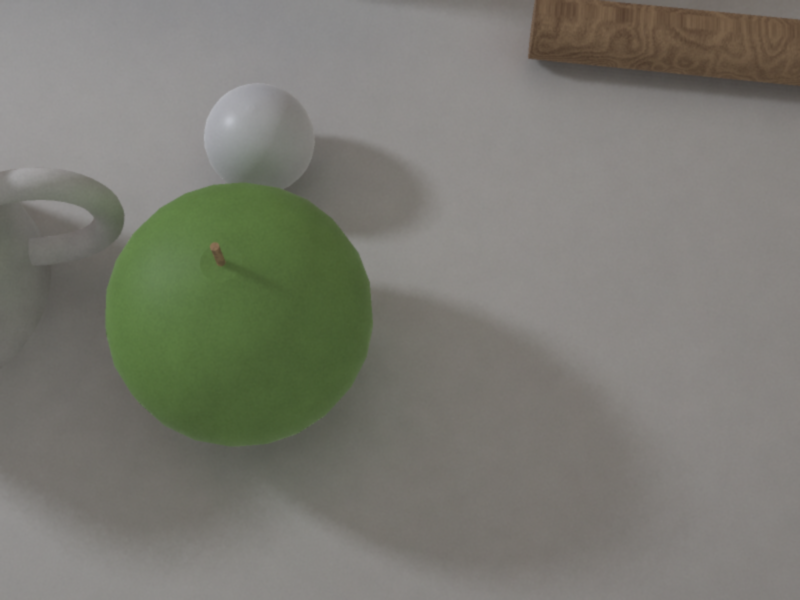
> Estimate, in the real 3D scene, the distance from the ball at (259, 136) to the point at (327, 55). Give it in meters.
Approx. 0.075 m.
> Estimate, in the real 3D scene, the distance from the point at (733, 19) to the point at (316, 290). Give it in meters.
Approx. 0.203 m.
> Estimate, in the real 3D scene, the distance from the point at (506, 138) to the point at (379, 312). Give it in meters.
Approx. 0.087 m.
> Estimate, in the real 3D scene, the distance from the point at (258, 504) to the point at (139, 212). Give it in meters.
Approx. 0.121 m.
> i need the depth for the ball at (259, 136)
Give it in meters.
Approx. 0.342 m.
> distance from camera to the point at (733, 19), in meters?
Approx. 0.374 m.
